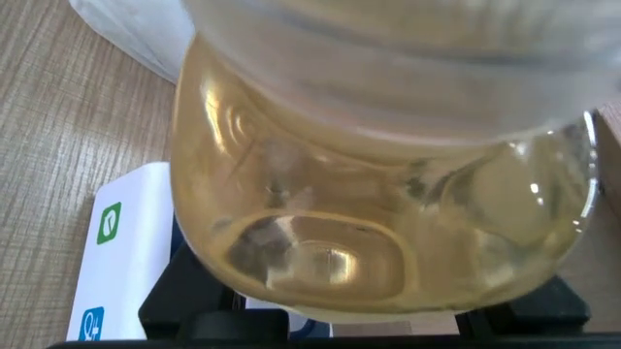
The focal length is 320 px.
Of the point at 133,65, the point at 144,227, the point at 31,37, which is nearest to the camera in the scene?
the point at 144,227

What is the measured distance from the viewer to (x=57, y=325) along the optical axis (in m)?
0.142

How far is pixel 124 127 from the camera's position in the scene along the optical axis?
7.85 inches

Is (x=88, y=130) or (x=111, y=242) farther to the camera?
(x=88, y=130)

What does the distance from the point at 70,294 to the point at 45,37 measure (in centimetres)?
14.3

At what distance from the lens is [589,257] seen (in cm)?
22.9

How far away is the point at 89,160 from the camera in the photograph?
17.6 centimetres

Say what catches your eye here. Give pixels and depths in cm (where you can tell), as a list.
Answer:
- bottle (377, 194)
- scanner (111, 257): 14.1 cm

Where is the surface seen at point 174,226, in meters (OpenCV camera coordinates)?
(-0.061, 0.024, 0.141)

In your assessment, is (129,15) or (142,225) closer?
(142,225)

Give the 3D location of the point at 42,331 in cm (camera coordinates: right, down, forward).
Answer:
(-11.8, 6.9, 13.8)

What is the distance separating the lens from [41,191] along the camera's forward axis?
154mm

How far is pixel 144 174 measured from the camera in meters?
0.151

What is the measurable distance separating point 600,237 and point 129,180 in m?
0.301

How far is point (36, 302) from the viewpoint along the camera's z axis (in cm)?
13.9

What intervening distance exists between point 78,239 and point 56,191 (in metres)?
0.027

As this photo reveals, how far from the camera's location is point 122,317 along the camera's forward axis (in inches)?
4.96

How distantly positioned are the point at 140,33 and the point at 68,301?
0.158 meters
